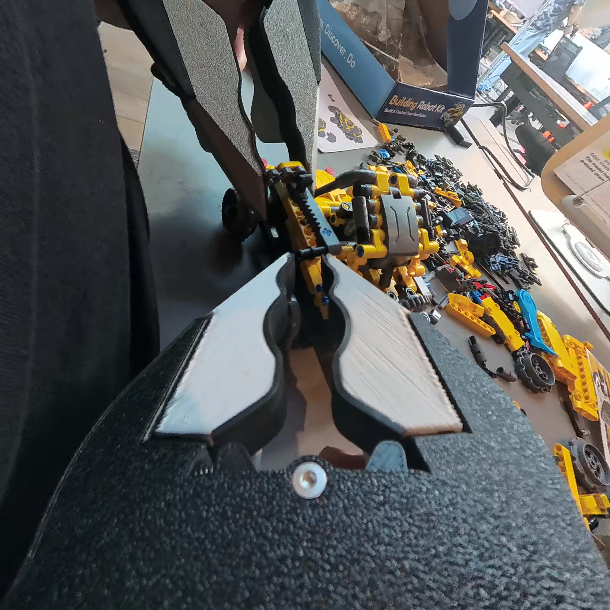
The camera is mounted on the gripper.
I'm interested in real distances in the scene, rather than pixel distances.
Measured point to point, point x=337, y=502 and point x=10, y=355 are 8.1 cm apart.
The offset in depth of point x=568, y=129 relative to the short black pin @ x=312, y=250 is 159.9 cm.
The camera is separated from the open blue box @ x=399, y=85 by 38.8 cm.
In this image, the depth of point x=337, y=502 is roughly 5.1 cm.
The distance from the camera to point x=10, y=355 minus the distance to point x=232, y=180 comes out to -8.2 cm.
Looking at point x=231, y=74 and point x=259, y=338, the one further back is point x=231, y=74.
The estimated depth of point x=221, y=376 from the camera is 7.7 cm.
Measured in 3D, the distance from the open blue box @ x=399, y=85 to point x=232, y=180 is 36.9 cm.
